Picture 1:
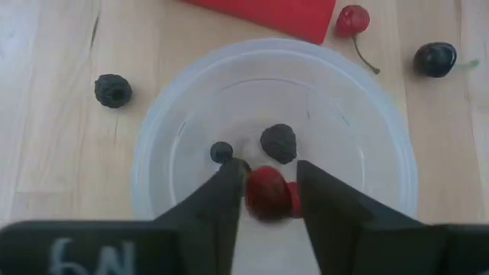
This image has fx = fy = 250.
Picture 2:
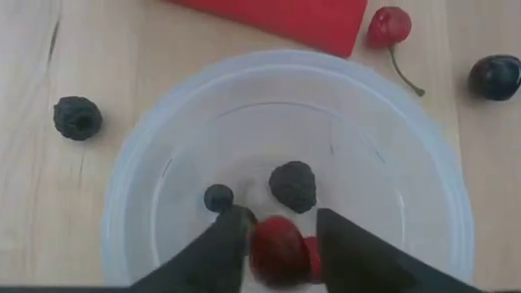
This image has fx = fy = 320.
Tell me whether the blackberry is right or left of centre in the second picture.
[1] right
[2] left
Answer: 2
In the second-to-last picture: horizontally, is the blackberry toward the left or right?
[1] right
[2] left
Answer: 2
